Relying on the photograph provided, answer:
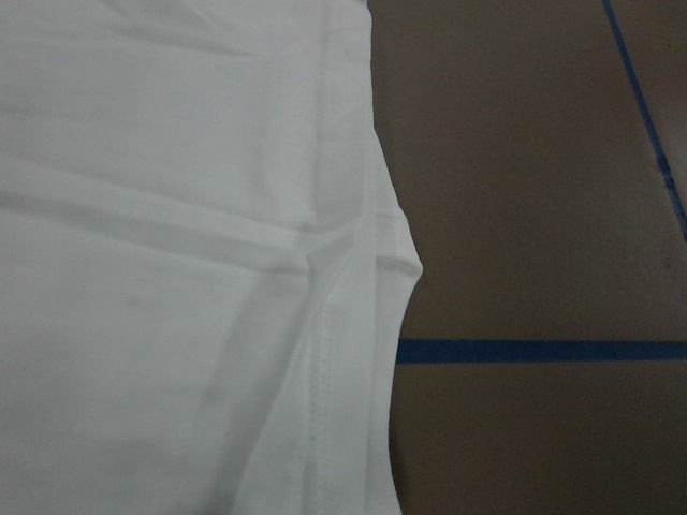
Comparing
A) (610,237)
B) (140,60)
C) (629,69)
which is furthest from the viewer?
(629,69)

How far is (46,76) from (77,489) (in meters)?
0.137

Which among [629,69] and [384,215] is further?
[629,69]

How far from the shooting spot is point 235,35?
218 millimetres

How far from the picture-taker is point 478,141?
0.268 meters

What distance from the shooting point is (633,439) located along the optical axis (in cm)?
23.8

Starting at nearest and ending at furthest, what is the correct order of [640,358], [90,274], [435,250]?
[90,274] < [435,250] < [640,358]

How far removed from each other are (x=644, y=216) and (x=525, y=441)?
188 mm

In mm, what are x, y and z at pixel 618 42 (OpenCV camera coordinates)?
(215, -168, 389)

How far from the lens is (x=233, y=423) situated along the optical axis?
15.8 cm

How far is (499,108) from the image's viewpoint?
28.7 cm

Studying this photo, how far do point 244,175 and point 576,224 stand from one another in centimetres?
19.1

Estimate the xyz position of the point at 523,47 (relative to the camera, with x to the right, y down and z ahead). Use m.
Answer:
(0.116, -0.136, 0.323)

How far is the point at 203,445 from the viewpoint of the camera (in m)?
0.152

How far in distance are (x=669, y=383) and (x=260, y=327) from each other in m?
0.228

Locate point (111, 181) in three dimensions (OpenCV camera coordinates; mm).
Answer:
(-80, -25, 170)

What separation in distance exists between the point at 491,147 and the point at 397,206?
0.084 m

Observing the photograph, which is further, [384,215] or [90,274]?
[384,215]

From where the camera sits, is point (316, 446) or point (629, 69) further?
point (629, 69)

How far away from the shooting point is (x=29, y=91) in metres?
0.169

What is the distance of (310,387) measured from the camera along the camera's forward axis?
17.3 cm

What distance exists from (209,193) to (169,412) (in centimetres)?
7.9

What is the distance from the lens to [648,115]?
36.8 cm
